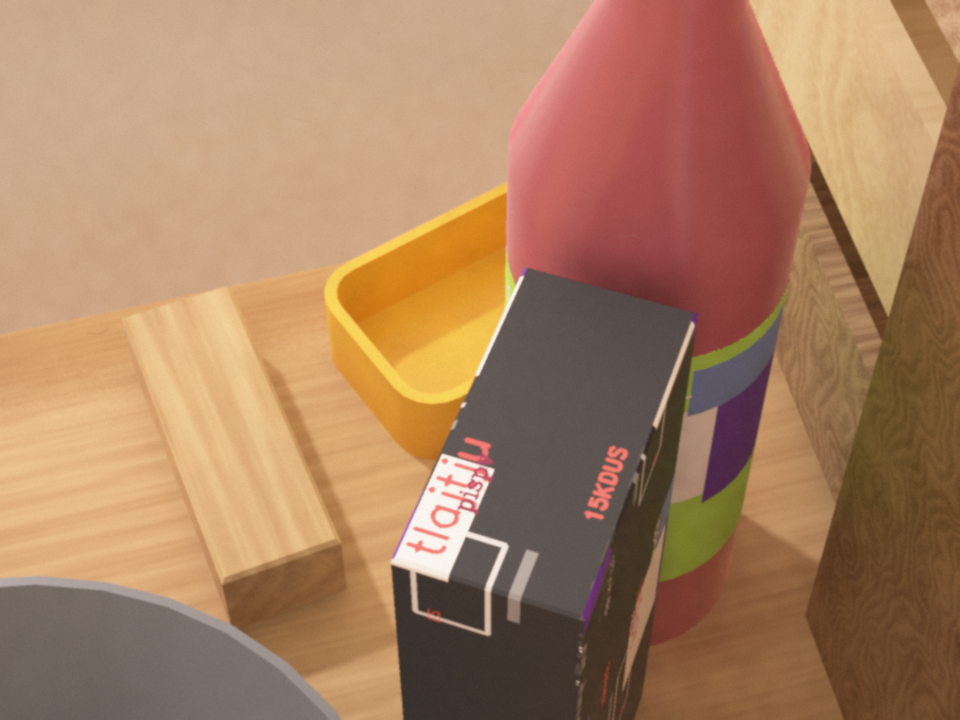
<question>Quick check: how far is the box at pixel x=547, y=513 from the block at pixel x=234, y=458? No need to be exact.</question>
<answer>9 inches</answer>
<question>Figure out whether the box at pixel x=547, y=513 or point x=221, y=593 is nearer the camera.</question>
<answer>the box at pixel x=547, y=513</answer>
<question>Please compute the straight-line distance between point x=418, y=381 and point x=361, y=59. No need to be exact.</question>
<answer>9 inches</answer>
